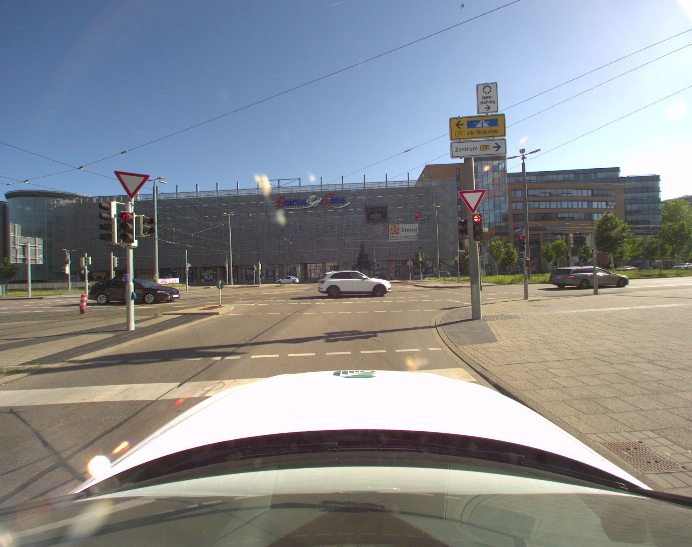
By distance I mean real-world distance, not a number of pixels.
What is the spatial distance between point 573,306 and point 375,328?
7.76 metres

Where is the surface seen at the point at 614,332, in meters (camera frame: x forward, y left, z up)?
(5.40, -5.49, -1.25)

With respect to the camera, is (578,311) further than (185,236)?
No

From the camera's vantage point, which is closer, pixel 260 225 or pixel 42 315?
pixel 42 315

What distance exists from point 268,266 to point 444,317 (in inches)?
2390

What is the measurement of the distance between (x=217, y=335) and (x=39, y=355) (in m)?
3.00

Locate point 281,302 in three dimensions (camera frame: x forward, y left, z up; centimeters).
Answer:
(1350, 363, -157)

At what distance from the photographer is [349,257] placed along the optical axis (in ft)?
206

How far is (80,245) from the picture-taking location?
67.7 metres

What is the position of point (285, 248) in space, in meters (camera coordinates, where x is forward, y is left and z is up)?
(63.98, 16.08, 5.77)

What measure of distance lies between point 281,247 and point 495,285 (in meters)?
51.1

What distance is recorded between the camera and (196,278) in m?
65.3

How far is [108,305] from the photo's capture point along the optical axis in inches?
573

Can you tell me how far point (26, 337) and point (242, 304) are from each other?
6981 millimetres

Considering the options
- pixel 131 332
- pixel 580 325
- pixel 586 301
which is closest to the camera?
pixel 580 325

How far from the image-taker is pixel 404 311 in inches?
405

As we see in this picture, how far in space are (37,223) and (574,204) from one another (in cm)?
13863

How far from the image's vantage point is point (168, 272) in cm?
6577

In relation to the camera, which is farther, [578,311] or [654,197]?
[654,197]

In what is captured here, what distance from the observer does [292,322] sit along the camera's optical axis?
26.8ft

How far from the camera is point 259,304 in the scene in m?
12.9

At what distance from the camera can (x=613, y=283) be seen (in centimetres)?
1764

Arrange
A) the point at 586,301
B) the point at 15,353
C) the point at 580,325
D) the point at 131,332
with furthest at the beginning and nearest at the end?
the point at 586,301, the point at 131,332, the point at 580,325, the point at 15,353
